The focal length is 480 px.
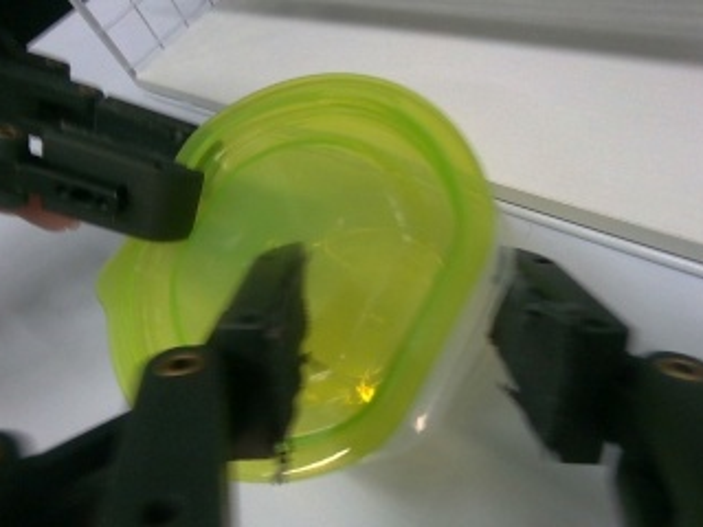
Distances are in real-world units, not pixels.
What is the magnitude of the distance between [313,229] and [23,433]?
0.515ft

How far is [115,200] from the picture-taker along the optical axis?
10.4cm

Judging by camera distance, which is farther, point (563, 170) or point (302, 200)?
point (563, 170)

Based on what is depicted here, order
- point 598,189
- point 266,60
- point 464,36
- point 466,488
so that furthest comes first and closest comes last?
point 266,60 > point 464,36 > point 598,189 > point 466,488

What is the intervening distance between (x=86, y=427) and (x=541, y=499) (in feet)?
0.542

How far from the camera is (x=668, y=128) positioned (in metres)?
0.167

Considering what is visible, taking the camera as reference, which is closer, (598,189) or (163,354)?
(163,354)

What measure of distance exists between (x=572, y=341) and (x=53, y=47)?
493 mm

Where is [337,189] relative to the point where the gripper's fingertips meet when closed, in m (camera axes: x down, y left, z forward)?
(-0.027, 0.013, 0.021)

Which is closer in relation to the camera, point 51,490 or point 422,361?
point 51,490

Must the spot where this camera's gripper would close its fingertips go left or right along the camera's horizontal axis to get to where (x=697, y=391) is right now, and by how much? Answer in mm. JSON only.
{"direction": "right", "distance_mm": 37}

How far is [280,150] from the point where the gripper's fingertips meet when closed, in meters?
0.058

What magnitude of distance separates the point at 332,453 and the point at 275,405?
2.4cm

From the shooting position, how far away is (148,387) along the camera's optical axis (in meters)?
0.065

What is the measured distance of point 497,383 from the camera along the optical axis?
15.0cm

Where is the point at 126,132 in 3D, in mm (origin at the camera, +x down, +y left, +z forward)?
(-43, 73, 155)

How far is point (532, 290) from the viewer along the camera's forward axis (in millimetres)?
84

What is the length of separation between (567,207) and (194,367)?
0.462ft

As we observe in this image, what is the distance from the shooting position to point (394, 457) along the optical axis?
14.7 cm

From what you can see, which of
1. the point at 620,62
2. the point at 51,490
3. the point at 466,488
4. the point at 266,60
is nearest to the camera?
the point at 51,490

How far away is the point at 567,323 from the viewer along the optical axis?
72 millimetres

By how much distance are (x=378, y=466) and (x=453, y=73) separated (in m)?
0.170

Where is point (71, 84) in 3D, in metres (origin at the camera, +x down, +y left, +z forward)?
(-0.060, 0.093, 0.158)

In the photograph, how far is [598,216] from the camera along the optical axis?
159 millimetres

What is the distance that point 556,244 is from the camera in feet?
0.561

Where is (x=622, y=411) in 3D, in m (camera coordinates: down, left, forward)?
(0.022, -0.041, 0.071)

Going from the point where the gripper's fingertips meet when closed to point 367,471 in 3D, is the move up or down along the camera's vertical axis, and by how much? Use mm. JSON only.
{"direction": "down", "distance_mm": 58}
